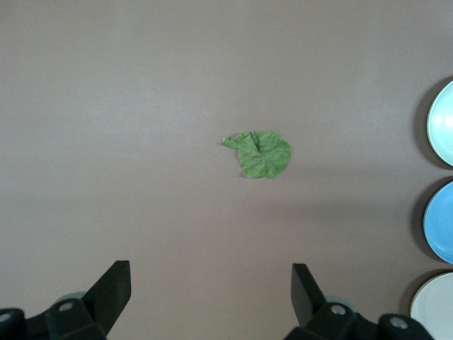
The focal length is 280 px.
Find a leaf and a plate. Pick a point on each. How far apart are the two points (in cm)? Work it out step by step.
Leaf: pixel (265, 151), depth: about 58.3 cm
Plate: pixel (439, 125), depth: about 56.0 cm
Offset across the image: about 36.2 cm
Depth offset = 58.3 - 56.0 = 2.3 cm
Straight-line distance = sqrt(offset across the image^2 + depth offset^2) = sqrt(36.2^2 + 2.3^2) = 36.3 cm
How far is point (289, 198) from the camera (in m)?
0.60
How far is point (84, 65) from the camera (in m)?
0.58
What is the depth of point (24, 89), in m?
0.59
